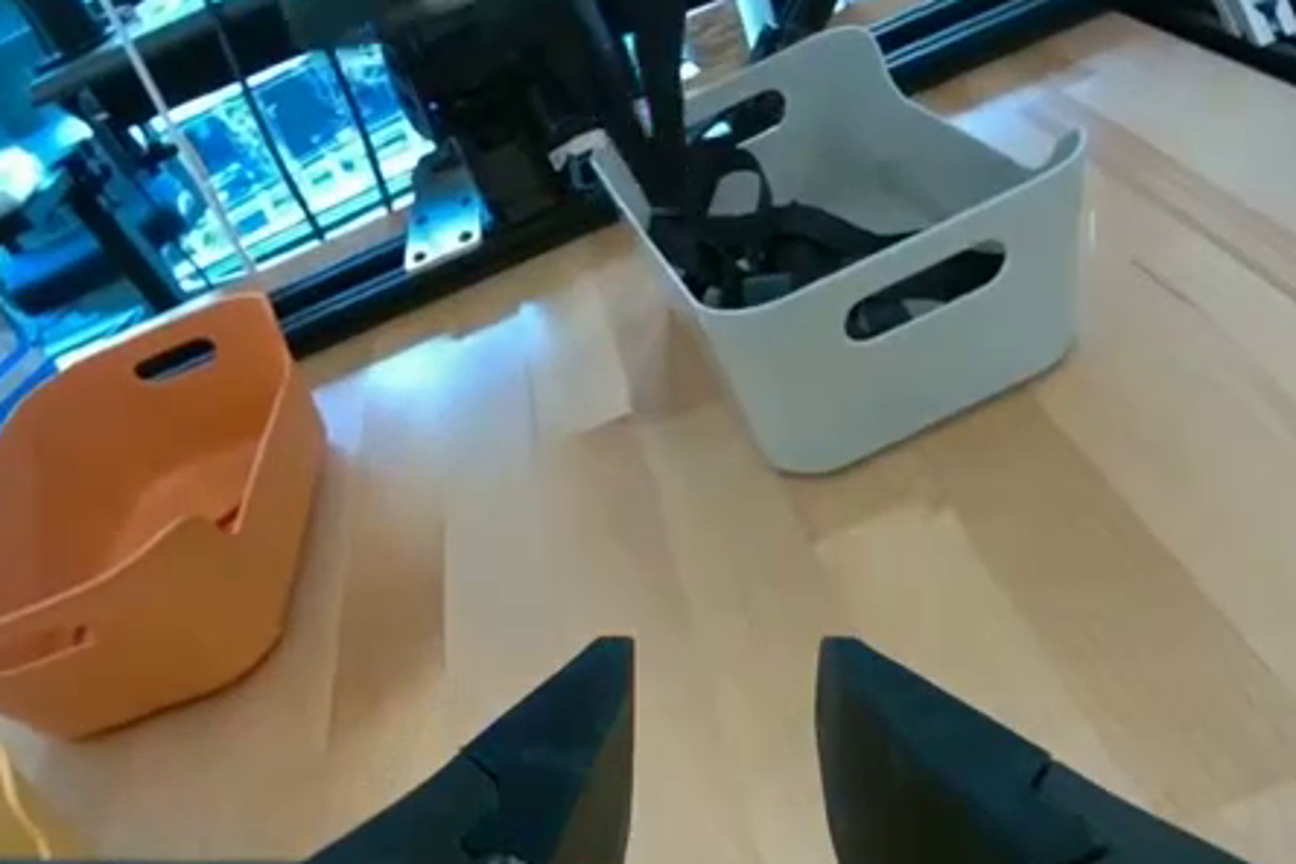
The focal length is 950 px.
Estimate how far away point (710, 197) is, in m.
0.408
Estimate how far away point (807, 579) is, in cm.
31.8
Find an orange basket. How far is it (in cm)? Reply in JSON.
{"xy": [86, 602], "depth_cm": 32.8}
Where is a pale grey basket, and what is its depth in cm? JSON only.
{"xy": [836, 395], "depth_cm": 32.7}
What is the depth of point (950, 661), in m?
0.277
